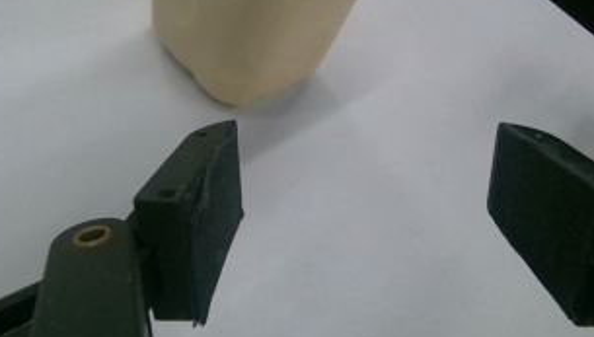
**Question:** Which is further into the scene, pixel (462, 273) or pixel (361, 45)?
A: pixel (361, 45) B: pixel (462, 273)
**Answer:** A

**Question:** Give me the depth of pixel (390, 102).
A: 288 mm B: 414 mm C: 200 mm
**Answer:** A

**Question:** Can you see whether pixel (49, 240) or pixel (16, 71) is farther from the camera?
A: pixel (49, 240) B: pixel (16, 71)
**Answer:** B

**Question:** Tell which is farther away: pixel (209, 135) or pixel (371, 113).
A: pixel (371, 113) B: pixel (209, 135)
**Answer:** A

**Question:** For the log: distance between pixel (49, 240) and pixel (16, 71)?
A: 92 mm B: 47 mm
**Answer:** A

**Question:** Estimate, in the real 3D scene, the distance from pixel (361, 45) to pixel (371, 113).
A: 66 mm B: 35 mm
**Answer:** A

